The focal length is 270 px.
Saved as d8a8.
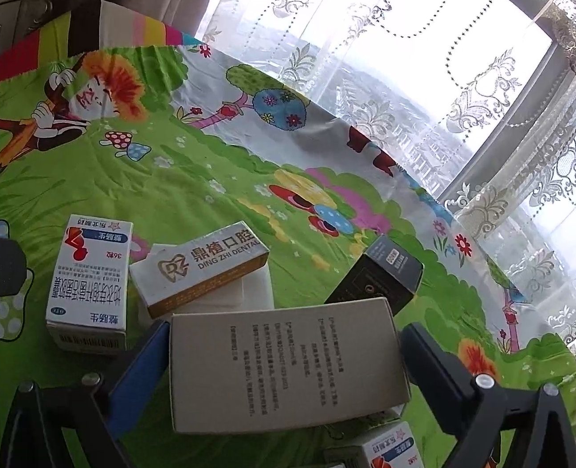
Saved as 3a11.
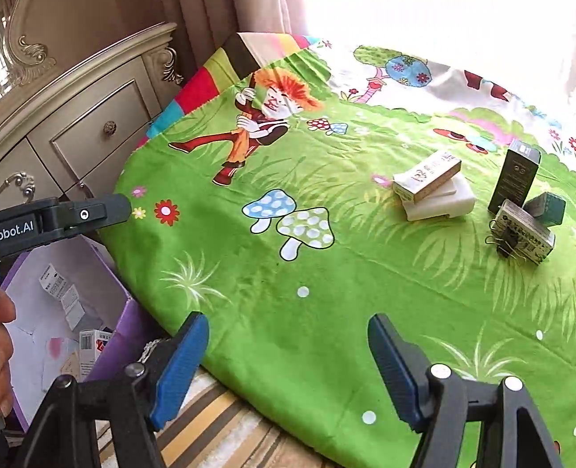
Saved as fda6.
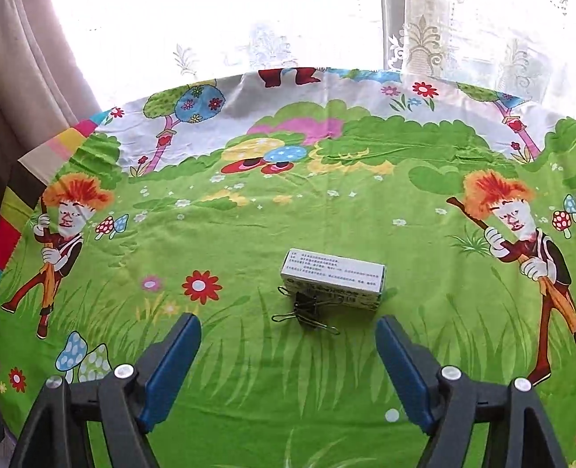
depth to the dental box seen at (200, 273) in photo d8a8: 14.0cm.
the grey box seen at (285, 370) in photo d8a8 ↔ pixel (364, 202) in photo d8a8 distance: 32.9cm.
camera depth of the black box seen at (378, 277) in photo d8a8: 14.4cm.
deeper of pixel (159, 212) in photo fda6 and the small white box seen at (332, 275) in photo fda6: Pixel (159, 212) in photo fda6.
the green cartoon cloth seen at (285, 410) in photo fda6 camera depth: 15.9cm.
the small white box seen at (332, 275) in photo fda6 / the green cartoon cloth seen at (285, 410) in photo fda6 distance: 10.2cm.
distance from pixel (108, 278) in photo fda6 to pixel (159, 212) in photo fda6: 10.6cm.
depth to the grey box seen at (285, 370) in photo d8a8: 9.1cm.
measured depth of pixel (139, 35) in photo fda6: 39.3cm.
